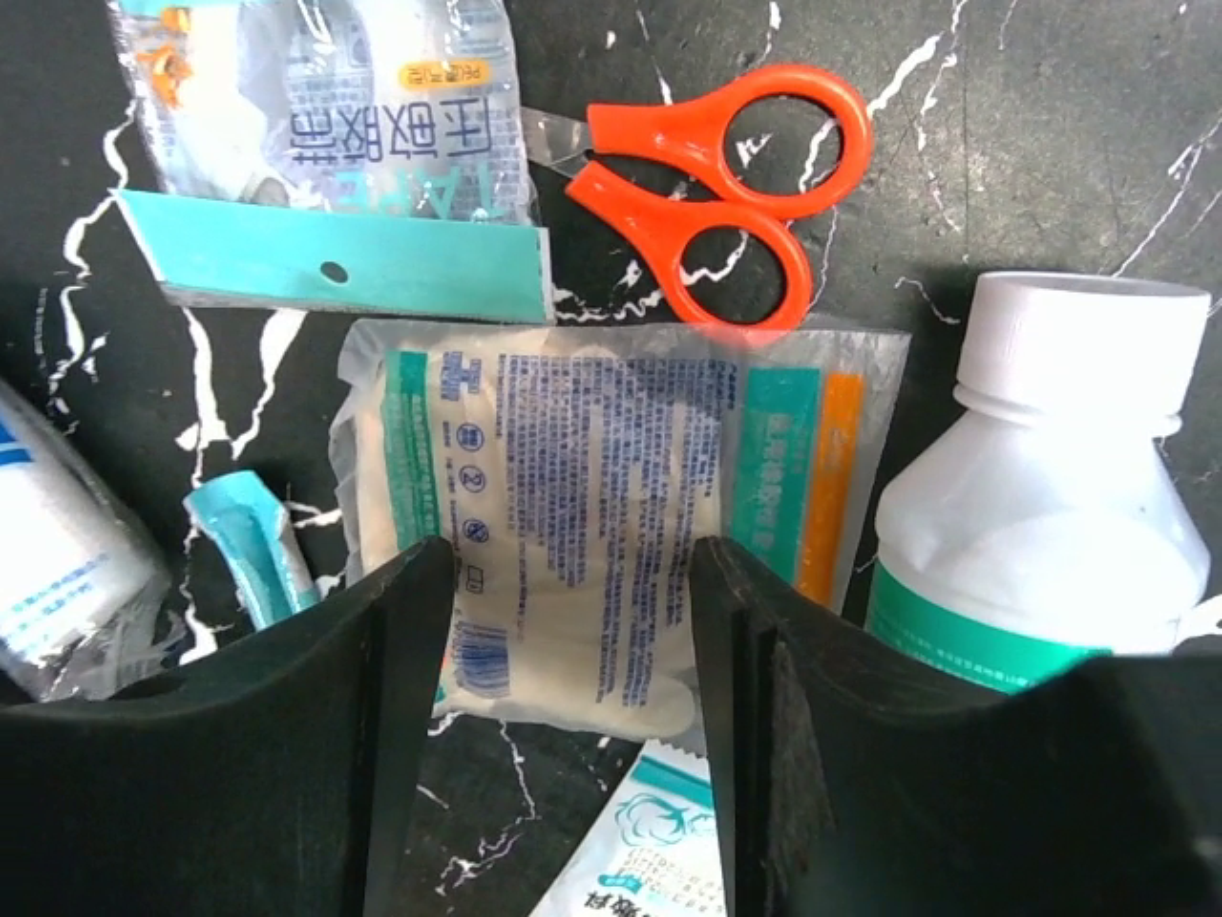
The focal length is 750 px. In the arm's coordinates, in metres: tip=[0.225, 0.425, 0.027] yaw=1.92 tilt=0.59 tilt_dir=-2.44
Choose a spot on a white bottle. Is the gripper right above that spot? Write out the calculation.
White bottle: pixel (1041, 478)
Going straight down, the gripper lands at: (571, 550)
Gap right in the image ≈ 0.073 m
Gap up in the image ≈ 0.030 m
Image right, in the arm's axes = (cos(yaw), sin(yaw)) = (cos(1.92), sin(1.92)) = (-0.342, 0.940)
Image up, in the arm's axes = (-sin(yaw), cos(yaw)) = (-0.940, -0.342)
Move = gap right × image right + gap up × image up = 0.073 × (-0.342, 0.940) + 0.030 × (-0.940, -0.342) = (-0.053, 0.058) m
New position = tip + move = (0.225, 0.425) + (-0.053, 0.058) = (0.172, 0.483) m
Distance to move = √((-0.053)² + 0.058²) = 0.079 m
Lined up (within 0.02 m)? 0.079 ≥ 0.02, so no
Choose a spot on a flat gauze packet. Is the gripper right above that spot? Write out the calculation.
Flat gauze packet: pixel (573, 516)
Going straight down, the gripper lands at: (571, 550)
Gap right in the image ≈ 0.002 m
Gap up in the image ≈ 0.010 m
Image right, in the arm's axes = (cos(yaw), sin(yaw)) = (cos(1.92), sin(1.92)) = (-0.342, 0.940)
Image up, in the arm's axes = (-sin(yaw), cos(yaw)) = (-0.940, -0.342)
Move = gap right × image right + gap up × image up = 0.002 × (-0.342, 0.940) + 0.010 × (-0.940, -0.342) = (-0.010, -0.002) m
New position = tip + move = (0.225, 0.425) + (-0.010, -0.002) = (0.215, 0.423) m
Distance to move = √((-0.010)² + (-0.002)²) = 0.010 m
Lined up (within 0.02 m)? 0.010 < 0.02, so yes
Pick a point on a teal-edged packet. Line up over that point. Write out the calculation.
Teal-edged packet: pixel (325, 172)
Going straight down, the gripper lands at: (571, 550)
Gap right in the image ≈ -0.041 m
Gap up in the image ≈ 0.069 m
Image right, in the arm's axes = (cos(yaw), sin(yaw)) = (cos(1.92), sin(1.92)) = (-0.342, 0.940)
Image up, in the arm's axes = (-sin(yaw), cos(yaw)) = (-0.940, -0.342)
Move = gap right × image right + gap up × image up = -0.041 × (-0.342, 0.940) + 0.069 × (-0.940, -0.342) = (-0.051, -0.062) m
New position = tip + move = (0.225, 0.425) + (-0.051, -0.062) = (0.174, 0.363) m
Distance to move = √((-0.051)² + (-0.062)²) = 0.080 m
Lined up already (within 0.02 m)? 0.080 ≥ 0.02, so no
